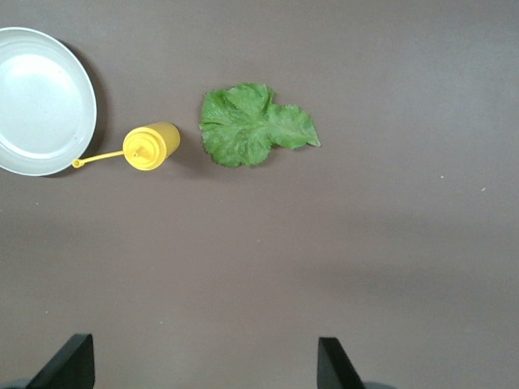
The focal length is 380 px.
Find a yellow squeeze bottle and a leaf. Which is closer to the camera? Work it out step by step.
Yellow squeeze bottle: pixel (149, 145), depth ≈ 40.8 cm
Leaf: pixel (244, 125), depth ≈ 53.6 cm
Depths: 40.8 < 53.6
Closer: yellow squeeze bottle
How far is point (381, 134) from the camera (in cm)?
54.4
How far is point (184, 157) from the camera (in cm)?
56.2
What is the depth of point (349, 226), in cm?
58.0
